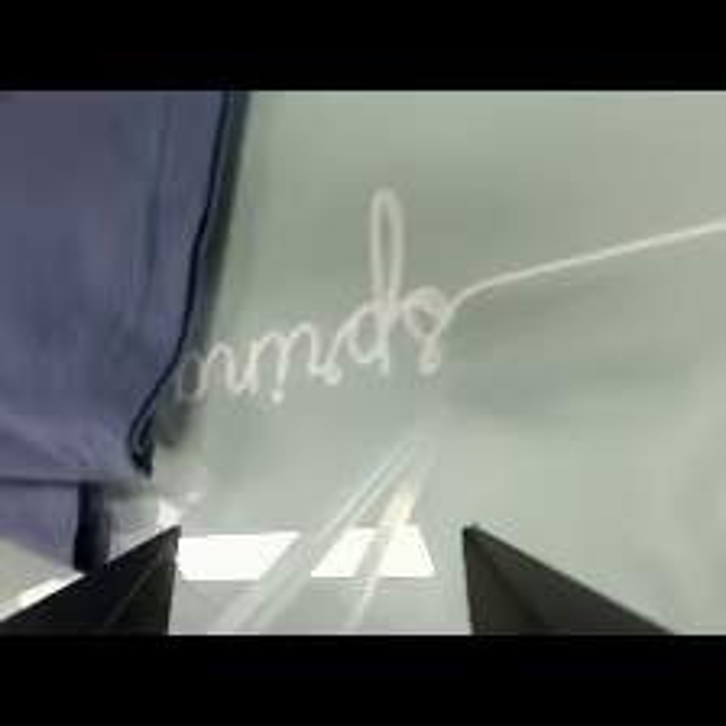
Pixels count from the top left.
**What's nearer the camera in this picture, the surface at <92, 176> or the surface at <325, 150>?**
surface at <325, 150>

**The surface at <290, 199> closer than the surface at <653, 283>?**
no

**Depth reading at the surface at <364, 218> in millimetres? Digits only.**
181

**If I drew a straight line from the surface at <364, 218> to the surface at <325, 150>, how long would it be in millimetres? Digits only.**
19

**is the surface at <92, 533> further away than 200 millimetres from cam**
yes

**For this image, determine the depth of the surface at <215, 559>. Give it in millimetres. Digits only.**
272

